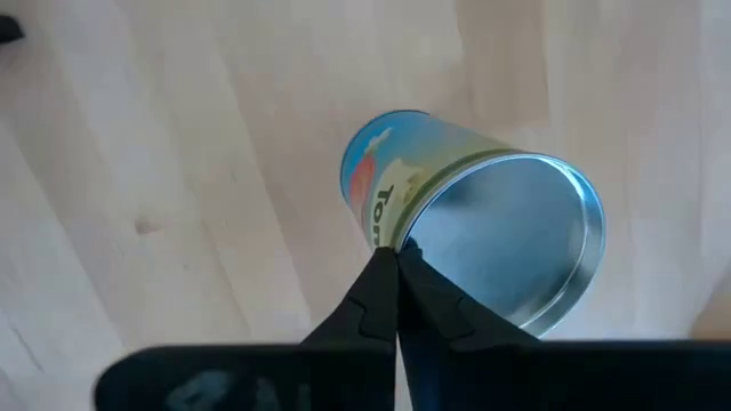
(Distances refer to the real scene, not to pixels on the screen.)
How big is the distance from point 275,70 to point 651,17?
225mm

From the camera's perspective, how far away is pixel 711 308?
0.885 feet

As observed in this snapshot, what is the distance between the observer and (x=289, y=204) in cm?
24.9

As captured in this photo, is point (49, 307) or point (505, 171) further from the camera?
point (49, 307)

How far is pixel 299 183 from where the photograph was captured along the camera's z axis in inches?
9.63

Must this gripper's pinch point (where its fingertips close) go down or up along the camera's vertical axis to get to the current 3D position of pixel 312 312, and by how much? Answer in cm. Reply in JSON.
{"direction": "down", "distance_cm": 6.1}

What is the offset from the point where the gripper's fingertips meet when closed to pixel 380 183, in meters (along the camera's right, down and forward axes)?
(-0.005, -0.025, 0.017)

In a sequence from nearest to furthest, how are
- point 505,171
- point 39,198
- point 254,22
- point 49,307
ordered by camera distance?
point 505,171, point 254,22, point 39,198, point 49,307

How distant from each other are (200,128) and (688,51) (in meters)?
0.302

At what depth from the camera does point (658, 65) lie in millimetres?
223

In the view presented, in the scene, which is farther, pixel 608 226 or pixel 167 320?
pixel 167 320

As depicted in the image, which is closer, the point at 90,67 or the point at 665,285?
the point at 90,67

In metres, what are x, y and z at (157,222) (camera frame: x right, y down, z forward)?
(-0.142, 0.013, 0.253)

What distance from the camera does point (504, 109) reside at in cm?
23.1

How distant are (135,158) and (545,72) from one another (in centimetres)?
26.5

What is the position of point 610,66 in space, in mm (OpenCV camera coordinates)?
(149, -83, 224)

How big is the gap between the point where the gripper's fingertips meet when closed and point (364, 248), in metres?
0.149

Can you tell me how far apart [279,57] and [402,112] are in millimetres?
94

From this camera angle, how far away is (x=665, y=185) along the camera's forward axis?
0.244 m

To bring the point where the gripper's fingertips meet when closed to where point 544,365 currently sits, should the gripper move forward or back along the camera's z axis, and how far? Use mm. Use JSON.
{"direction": "back", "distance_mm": 71}

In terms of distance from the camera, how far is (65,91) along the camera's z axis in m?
0.228

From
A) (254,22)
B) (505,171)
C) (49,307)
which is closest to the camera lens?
(505,171)

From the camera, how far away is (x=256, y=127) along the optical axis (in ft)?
0.770

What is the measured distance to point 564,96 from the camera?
229 millimetres

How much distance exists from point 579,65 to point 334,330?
23.6cm

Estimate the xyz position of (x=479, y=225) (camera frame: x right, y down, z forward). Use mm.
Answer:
(38, 7, 124)

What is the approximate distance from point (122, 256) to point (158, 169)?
0.071 m
